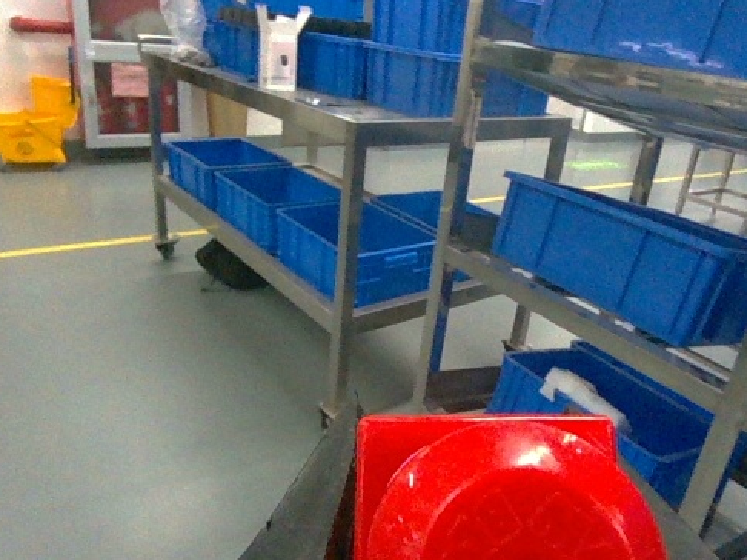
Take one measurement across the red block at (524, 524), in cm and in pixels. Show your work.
Actual size ≈ 3.5 cm
Endpoints: (355, 524), (657, 524)
Apparent size = 657 - 355 = 302 px
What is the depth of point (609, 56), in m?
1.00
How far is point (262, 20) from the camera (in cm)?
183.0
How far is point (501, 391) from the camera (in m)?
1.42
